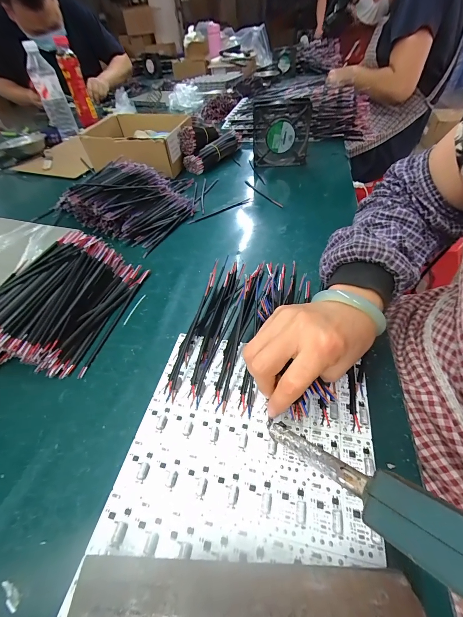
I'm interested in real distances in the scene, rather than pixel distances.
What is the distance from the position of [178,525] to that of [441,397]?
275 mm

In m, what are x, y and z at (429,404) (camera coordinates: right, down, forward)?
(0.201, 0.097, 0.268)

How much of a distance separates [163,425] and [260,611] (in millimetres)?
138

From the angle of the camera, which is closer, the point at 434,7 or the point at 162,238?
the point at 162,238

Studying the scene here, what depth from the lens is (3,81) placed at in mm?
1482

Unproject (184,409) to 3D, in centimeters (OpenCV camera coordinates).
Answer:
(-4.5, 9.8, 25.4)

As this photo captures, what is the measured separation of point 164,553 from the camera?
185mm

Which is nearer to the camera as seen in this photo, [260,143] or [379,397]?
[379,397]

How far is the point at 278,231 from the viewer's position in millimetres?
447

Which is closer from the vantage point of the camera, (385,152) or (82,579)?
(82,579)

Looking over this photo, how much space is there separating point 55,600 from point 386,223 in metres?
0.427

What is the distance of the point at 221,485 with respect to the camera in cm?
21.1

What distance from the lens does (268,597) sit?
0.155m

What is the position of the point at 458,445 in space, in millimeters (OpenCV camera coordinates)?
(213, 129, 249)

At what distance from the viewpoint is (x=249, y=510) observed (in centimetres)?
19.8

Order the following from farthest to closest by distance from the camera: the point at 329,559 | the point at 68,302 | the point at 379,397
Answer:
the point at 68,302 → the point at 379,397 → the point at 329,559

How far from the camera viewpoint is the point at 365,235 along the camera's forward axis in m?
0.269

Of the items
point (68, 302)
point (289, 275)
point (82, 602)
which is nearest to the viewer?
point (82, 602)

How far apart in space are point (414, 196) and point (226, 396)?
0.978 feet

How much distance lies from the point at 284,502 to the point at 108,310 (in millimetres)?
291

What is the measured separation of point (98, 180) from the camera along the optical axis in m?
0.481

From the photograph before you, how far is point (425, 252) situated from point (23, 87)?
84.35 inches

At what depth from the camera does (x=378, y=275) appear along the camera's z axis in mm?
254
